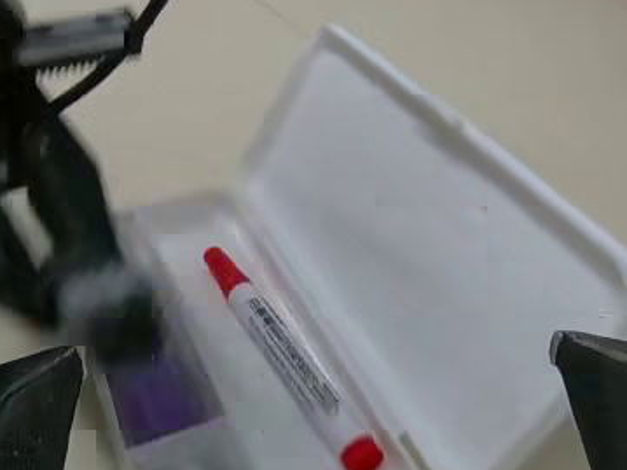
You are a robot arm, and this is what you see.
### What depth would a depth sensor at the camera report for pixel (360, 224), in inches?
~10.5 inches.

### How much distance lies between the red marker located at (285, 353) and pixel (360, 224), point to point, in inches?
~2.2 inches.

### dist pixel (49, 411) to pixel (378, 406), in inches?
~6.7 inches.

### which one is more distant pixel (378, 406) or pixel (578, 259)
Pixel (378, 406).

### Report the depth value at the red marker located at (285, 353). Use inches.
~10.3 inches.

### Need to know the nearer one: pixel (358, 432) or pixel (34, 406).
Pixel (34, 406).

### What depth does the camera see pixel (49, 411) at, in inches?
~3.3 inches.

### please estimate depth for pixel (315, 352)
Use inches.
~10.5 inches.

